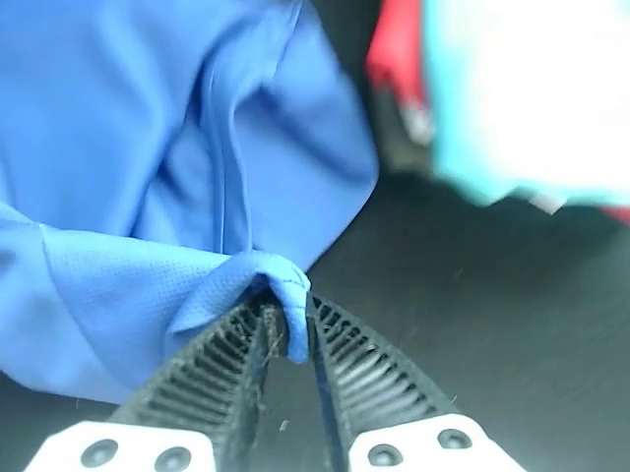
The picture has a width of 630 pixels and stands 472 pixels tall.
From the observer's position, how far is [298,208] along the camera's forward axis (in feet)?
0.712

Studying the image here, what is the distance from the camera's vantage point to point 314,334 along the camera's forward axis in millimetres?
117

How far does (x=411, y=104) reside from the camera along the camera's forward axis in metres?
0.193

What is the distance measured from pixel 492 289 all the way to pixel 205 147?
16.2 cm

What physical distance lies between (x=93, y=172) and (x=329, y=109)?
112mm

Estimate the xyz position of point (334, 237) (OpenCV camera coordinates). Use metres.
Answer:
(0.005, 0.001, 0.219)

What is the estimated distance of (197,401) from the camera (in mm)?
89

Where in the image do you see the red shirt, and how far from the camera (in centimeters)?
(394, 50), 18.0 centimeters

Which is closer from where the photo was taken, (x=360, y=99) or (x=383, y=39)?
(x=383, y=39)

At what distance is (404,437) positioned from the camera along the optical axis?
0.076 m

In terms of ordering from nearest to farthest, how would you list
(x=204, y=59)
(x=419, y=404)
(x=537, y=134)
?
1. (x=419, y=404)
2. (x=537, y=134)
3. (x=204, y=59)

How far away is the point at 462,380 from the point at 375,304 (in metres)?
0.059

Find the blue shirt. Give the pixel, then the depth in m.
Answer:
[129, 147], 0.188 m

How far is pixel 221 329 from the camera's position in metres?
0.111

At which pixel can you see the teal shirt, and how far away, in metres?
(532, 88), 0.164 metres

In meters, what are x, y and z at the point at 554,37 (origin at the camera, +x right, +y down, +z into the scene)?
(0.088, -0.076, 0.169)

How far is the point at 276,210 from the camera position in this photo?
214 millimetres

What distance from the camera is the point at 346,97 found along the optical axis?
0.226 meters

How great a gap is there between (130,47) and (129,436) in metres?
0.179

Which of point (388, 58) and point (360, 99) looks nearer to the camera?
point (388, 58)
